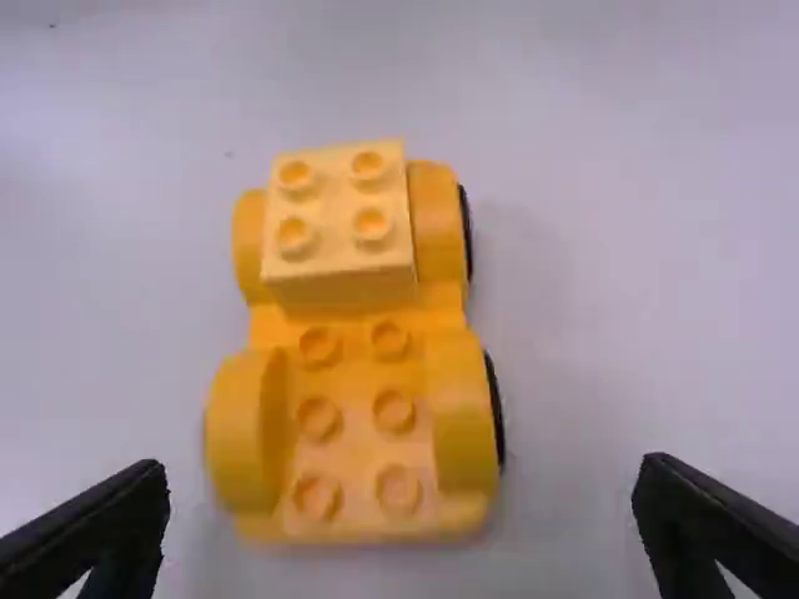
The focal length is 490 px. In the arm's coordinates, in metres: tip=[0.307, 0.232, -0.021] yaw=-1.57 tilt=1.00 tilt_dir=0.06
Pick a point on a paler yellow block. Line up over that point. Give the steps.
Paler yellow block: pixel (338, 230)
Spot straight below the gripper: (404, 484)
Offset right in the image: about -0.012 m
Offset up in the image: about 0.048 m
Image right, in the arm's axes = (cos(yaw), sin(yaw)) = (cos(-1.57), sin(-1.57)) = (0.001, -1.000)
Image up, in the arm's axes = (-sin(yaw), cos(yaw)) = (1.000, 0.001)
Move = offset right * image right + offset up * image up = -0.012 * (0.001, -1.000) + 0.048 * (1.000, 0.001) = (0.048, 0.012) m
New position = tip + move = (0.307, 0.232) + (0.048, 0.012) = (0.355, 0.244) m
Length of the move = sqrt(0.048^2 + 0.012^2) = 0.049 m
Already lined up (within 0.02 m)? 0.049 >= 0.02, so no
